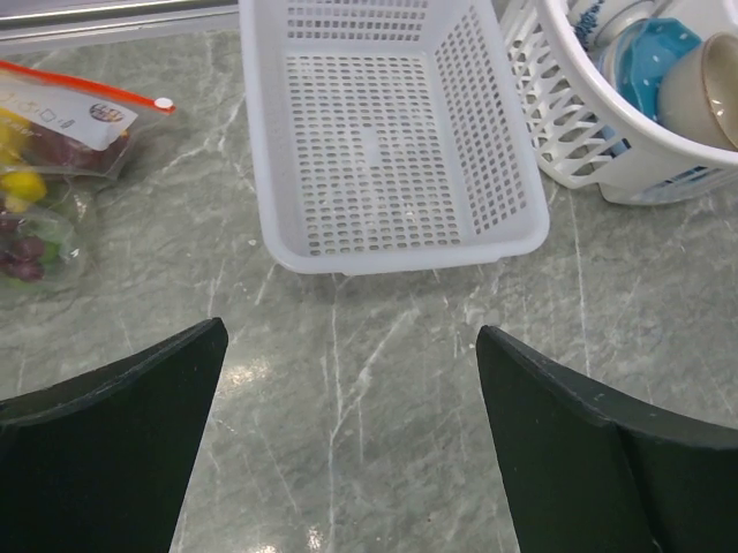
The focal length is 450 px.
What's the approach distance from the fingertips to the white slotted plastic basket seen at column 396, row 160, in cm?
Something like 36.7 centimeters.

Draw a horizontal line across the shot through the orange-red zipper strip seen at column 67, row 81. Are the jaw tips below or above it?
In the shot, the jaw tips are below the orange-red zipper strip seen at column 67, row 81.

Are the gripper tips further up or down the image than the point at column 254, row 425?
The gripper tips are further up in the image.

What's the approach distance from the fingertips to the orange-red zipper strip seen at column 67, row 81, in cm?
Something like 33.6 centimeters.

